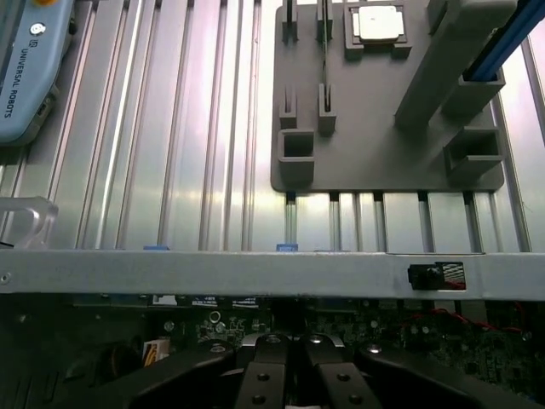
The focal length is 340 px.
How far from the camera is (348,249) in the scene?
0.963ft

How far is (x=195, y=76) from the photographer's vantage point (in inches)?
14.07

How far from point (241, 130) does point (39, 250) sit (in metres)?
0.230

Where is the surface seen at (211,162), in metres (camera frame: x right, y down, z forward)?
(-0.058, -0.045, 0.326)

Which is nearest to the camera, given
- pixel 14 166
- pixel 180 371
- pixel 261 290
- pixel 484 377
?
pixel 180 371

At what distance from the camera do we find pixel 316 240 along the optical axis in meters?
0.297

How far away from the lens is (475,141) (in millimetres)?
278

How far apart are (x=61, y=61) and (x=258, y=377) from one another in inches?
16.73

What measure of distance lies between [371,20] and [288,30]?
8.5cm

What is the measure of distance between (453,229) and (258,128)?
0.203 metres

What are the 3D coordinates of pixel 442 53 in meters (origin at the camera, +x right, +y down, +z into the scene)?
(0.114, -0.104, 0.222)

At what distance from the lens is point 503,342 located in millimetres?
244

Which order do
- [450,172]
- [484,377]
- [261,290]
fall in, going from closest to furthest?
[261,290]
[484,377]
[450,172]

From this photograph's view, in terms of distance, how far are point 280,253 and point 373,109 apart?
24.8 cm

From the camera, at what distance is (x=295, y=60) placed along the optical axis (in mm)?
347

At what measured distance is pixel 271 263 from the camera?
12.5cm

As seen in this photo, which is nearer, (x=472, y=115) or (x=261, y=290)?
(x=261, y=290)

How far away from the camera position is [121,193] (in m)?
0.323

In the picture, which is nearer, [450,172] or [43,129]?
[450,172]

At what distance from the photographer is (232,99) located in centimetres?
34.6

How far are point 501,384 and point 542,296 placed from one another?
0.170 metres

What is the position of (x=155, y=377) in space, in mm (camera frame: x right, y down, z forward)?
(-30, 44, 86)

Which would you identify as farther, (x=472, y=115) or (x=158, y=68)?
(x=158, y=68)
